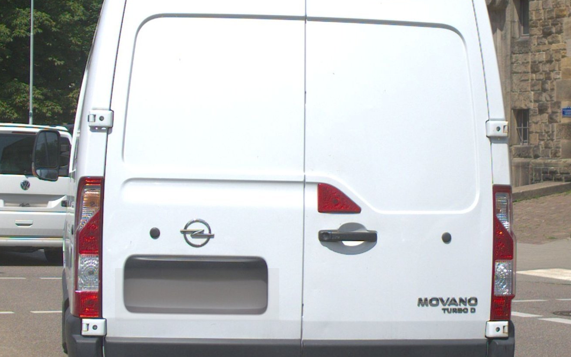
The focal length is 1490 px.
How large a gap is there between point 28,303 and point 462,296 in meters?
8.66

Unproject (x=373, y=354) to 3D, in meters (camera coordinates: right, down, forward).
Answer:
(0.38, 0.74, 6.32)

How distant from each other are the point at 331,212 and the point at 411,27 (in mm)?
871

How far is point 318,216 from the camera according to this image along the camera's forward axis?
246 inches

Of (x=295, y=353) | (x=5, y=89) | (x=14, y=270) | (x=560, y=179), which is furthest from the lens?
(x=5, y=89)

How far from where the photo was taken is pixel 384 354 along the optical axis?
20.8 ft

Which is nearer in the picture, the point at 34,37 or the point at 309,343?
the point at 309,343

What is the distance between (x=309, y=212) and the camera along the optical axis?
627cm

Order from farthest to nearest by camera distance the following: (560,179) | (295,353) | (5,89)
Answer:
(5,89) > (560,179) > (295,353)

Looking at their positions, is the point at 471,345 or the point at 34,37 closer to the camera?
the point at 471,345

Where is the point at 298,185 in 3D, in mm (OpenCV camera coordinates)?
(54, 30, 6251)

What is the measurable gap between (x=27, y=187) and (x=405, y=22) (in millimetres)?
13763

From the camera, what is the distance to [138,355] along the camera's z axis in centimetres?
621

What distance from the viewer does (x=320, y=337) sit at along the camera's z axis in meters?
6.27

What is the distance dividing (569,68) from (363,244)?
29.0 metres

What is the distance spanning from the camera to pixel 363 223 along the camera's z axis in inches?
249

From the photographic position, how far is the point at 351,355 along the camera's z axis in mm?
6302

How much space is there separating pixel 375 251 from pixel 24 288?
1042 cm

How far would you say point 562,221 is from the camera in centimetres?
2961

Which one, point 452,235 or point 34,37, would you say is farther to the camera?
point 34,37

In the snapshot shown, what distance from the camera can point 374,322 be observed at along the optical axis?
20.7 feet

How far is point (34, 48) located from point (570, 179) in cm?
2490

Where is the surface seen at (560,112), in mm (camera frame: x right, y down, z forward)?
(6424, -1524, 34807)
